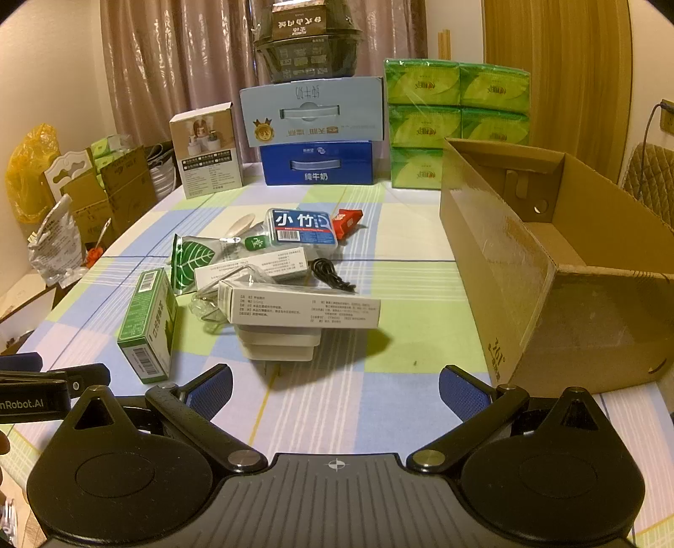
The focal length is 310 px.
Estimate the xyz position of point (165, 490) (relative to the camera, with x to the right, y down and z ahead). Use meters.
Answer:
(-0.031, 0.036, 0.043)

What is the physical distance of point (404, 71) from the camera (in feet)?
1.416

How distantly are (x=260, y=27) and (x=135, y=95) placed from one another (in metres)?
1.565

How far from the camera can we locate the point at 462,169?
0.306 m

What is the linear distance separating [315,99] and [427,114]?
0.667ft

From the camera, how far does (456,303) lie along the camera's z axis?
316mm

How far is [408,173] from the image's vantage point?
1.795 ft

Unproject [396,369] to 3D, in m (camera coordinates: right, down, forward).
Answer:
(0.051, 0.065, 0.257)

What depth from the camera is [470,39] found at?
0.578 m

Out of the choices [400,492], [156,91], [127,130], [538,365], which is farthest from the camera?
[127,130]

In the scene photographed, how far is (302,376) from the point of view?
10.12 inches

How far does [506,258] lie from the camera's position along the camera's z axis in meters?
0.203

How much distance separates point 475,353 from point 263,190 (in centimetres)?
51.7

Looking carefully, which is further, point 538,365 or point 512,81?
point 512,81

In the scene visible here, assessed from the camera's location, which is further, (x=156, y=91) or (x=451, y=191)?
(x=156, y=91)

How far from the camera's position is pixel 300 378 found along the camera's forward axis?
0.837ft

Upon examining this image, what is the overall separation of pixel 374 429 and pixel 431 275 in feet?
0.671

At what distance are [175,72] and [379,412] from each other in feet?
5.990

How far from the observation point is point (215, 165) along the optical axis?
0.592m

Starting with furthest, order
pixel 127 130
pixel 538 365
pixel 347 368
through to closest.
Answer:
pixel 127 130 → pixel 347 368 → pixel 538 365

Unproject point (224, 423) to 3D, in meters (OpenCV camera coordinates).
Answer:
(-0.088, 0.103, 0.222)

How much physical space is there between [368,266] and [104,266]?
1.453 feet

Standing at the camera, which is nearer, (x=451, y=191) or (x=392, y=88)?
(x=451, y=191)
